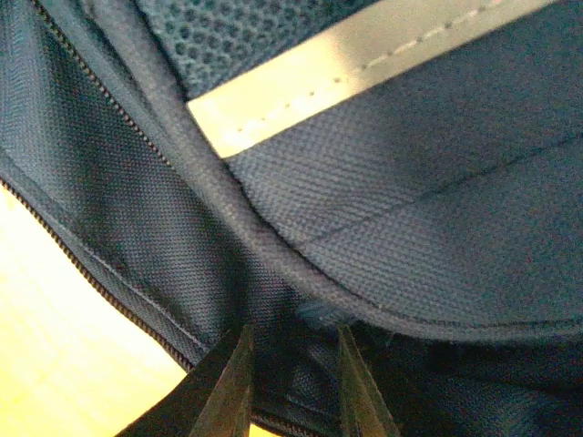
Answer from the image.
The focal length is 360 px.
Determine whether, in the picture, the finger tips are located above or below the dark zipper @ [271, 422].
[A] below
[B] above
[B]

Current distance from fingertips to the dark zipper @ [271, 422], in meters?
0.019 m

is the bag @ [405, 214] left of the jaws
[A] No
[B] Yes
[A]

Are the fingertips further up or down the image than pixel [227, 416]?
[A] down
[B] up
[B]

